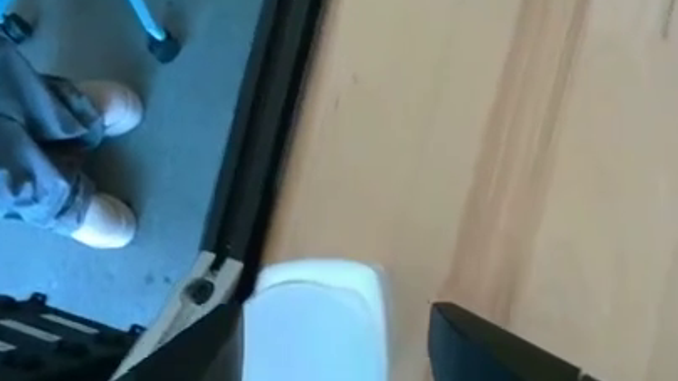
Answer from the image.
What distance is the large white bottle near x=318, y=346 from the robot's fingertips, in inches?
0.5 in
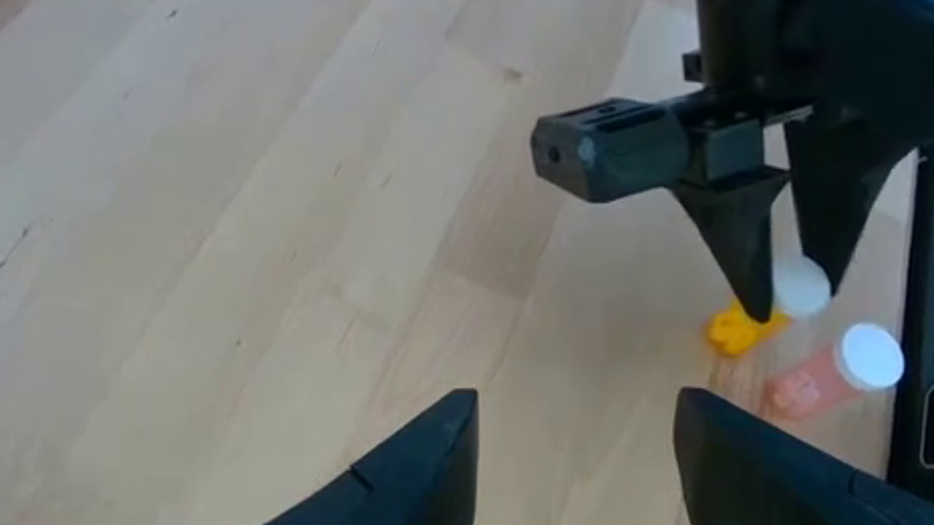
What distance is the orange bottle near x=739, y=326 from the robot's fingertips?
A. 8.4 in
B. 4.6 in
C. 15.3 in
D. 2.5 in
A.
